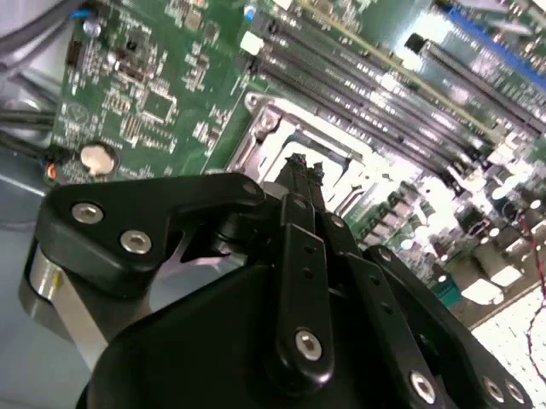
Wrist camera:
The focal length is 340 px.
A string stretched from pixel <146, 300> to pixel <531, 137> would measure 8.8 in.
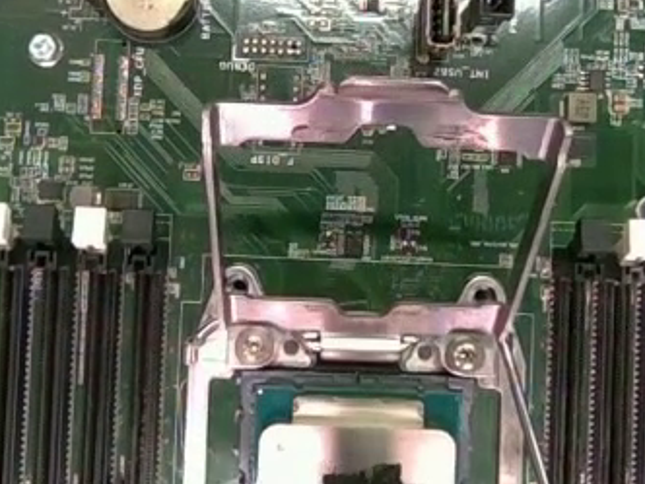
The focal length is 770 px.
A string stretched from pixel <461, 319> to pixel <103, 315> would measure 3.1 in.
